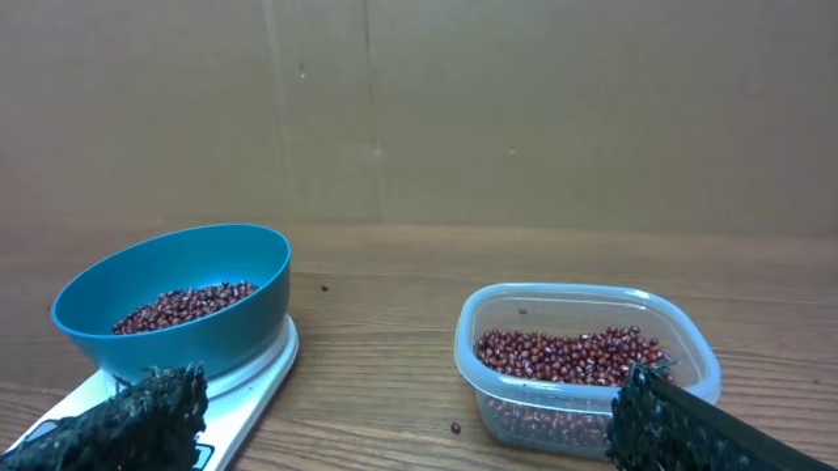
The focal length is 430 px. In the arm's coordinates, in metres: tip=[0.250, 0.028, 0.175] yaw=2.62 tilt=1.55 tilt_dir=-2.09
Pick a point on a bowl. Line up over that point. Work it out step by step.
Bowl: pixel (202, 255)
Where the gripper would land: below the image
Gap right in the image ≈ -0.212 m
Gap up in the image ≈ 0.284 m
Image right, in the arm's axes = (cos(yaw), sin(yaw)) = (cos(2.62), sin(2.62)) = (-0.867, 0.498)
Image up, in the arm's axes = (-sin(yaw), cos(yaw)) = (-0.498, -0.867)
Move = gap right · image right + gap up · image up = -0.212 · (-0.867, 0.498) + 0.284 · (-0.498, -0.867) = (0.042, -0.352) m
Target = tip + move = (0.250, 0.028) + (0.042, -0.352) = (0.292, -0.324) m
Length of the move = √(0.042² + (-0.352)²) = 0.354 m
Already lined up (within 0.02 m)? 0.354 ≥ 0.02, so no
